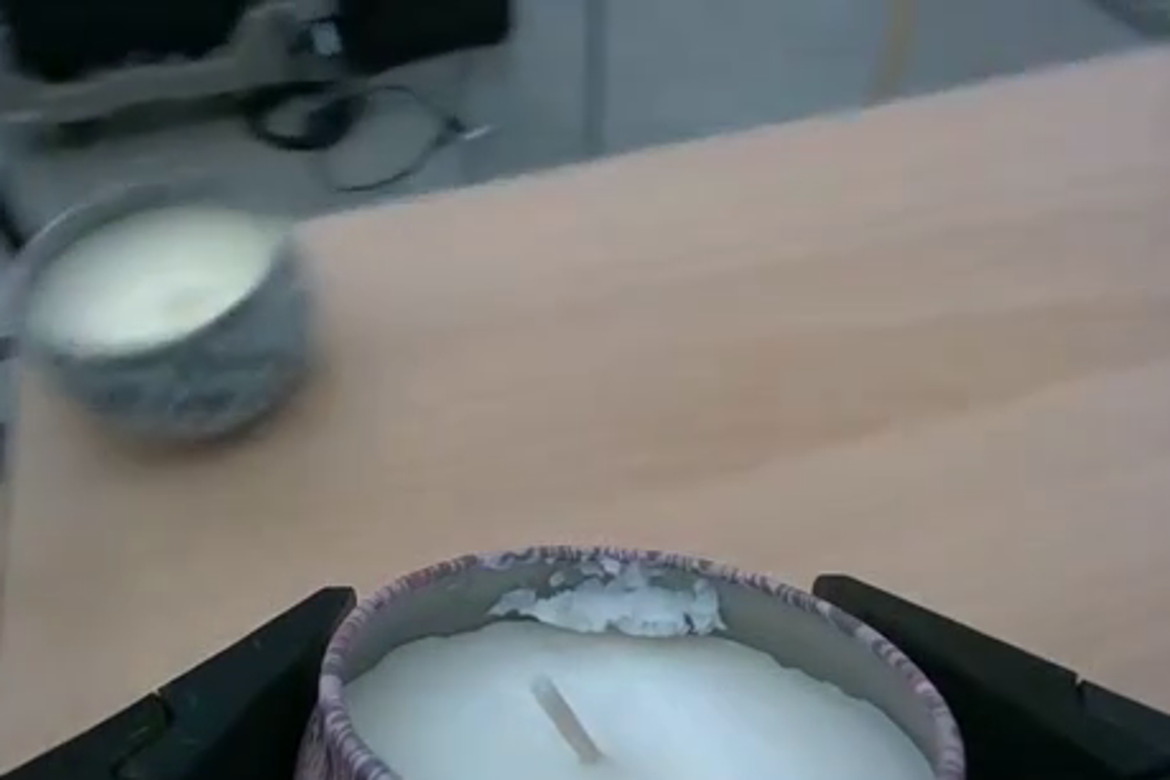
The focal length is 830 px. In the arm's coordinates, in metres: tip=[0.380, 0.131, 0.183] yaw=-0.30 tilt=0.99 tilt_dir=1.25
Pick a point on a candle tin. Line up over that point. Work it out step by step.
Candle tin: pixel (628, 727)
Going straight down, the gripper lands at: (577, 611)
Offset right in the image ≈ 0.002 m
Offset up in the image ≈ -0.021 m
Image right, in the arm's axes = (cos(yaw), sin(yaw)) = (cos(-0.30), sin(-0.30)) = (0.955, -0.296)
Image up, in the arm's axes = (-sin(yaw), cos(yaw)) = (0.296, 0.955)
Move = offset right · image right + offset up · image up = 0.002 · (0.955, -0.296) + (-0.021) · (0.296, 0.955) = (-0.004, -0.021) m
New position = tip + move = (0.380, 0.131) + (-0.004, -0.021) = (0.376, 0.110) m
Distance to move = √((-0.004)² + (-0.021)²) = 0.021 m
Lined up already (within 0.02 m)? 0.021 ≥ 0.02, so no
